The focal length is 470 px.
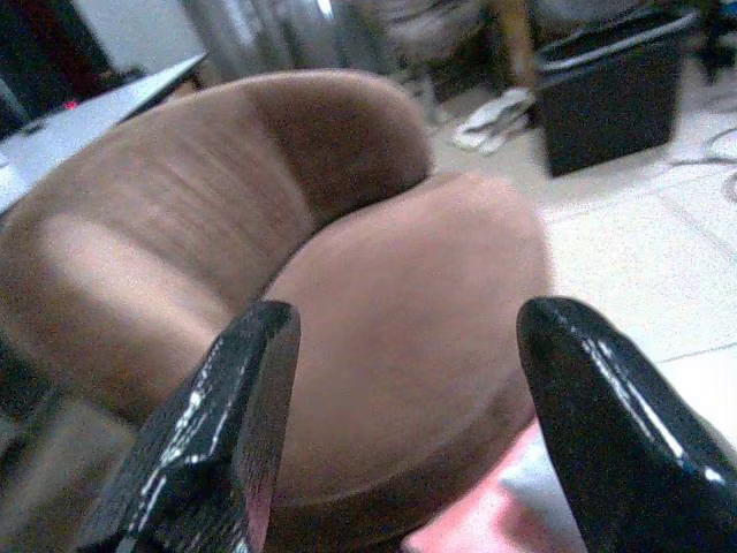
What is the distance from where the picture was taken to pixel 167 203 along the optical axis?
2.665 feet

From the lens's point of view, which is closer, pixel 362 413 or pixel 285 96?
pixel 362 413

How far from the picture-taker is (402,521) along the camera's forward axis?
0.623 metres

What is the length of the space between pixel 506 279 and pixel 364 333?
0.734 ft

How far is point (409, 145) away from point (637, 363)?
0.959 meters

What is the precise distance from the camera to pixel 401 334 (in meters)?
0.662

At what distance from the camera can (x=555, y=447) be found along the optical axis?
83 mm

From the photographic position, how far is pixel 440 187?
0.961m

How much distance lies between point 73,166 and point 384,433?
66.8cm

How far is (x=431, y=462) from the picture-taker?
0.575 metres

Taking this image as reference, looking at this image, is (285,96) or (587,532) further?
(285,96)

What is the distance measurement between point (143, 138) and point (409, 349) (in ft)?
2.024

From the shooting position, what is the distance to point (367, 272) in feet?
2.610

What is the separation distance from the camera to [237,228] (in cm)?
87.9

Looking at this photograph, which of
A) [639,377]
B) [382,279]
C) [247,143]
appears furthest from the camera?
[247,143]

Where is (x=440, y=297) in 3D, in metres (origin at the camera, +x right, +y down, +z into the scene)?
(0.102, 0.031, 0.686)

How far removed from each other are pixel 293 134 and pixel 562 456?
0.951 metres

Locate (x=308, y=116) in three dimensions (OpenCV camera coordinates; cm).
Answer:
(-12.5, -32.0, 95.1)

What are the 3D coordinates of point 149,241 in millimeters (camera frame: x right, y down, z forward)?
(-352, -56, 754)

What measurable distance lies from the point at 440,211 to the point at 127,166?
553 millimetres

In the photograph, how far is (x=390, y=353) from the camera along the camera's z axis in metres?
0.647

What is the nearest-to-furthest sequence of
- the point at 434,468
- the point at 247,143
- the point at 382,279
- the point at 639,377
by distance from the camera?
the point at 639,377 → the point at 434,468 → the point at 382,279 → the point at 247,143

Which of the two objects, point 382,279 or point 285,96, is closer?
point 382,279
